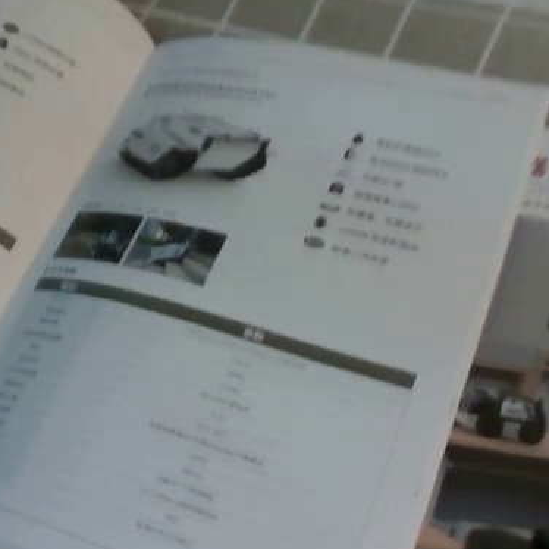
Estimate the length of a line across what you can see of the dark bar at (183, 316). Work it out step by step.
Actual size ≈ 17.4 cm
Endpoints: (42, 279), (414, 378)
Apparent size = √((414 - 42)² + (378 - 279)²) = 385 px
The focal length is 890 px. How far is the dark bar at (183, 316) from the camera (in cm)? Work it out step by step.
Distance = focal length × actual size / apparent size = 890 × 17.4 / 385 = 40.2 cm
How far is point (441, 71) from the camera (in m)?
0.43
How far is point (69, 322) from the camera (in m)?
0.40
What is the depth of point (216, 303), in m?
0.39
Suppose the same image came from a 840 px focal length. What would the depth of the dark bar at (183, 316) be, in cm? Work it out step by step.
Distance = focal length × actual size / apparent size = 840 × 17.4 / 385 = 38.0 cm
